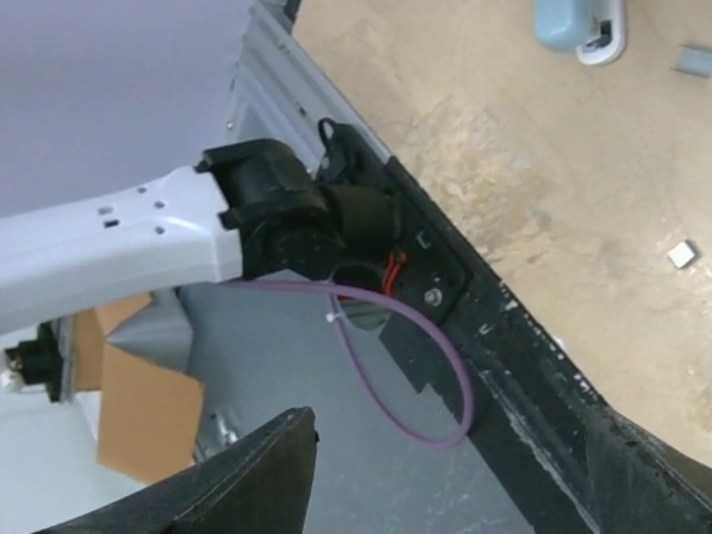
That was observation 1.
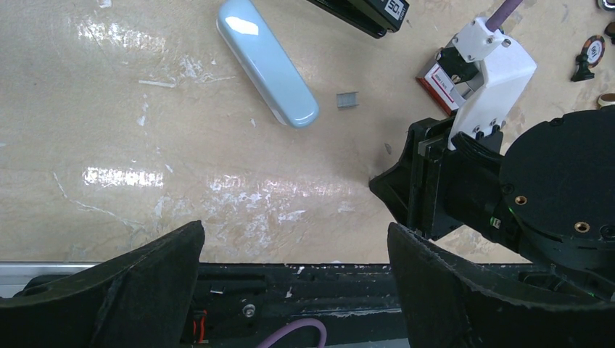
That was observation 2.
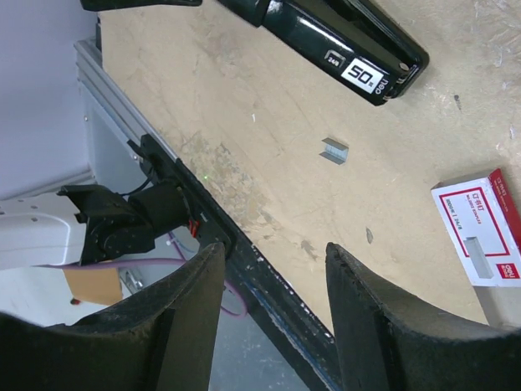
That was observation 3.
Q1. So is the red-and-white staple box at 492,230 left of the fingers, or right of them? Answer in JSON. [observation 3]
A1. {"result": "right"}

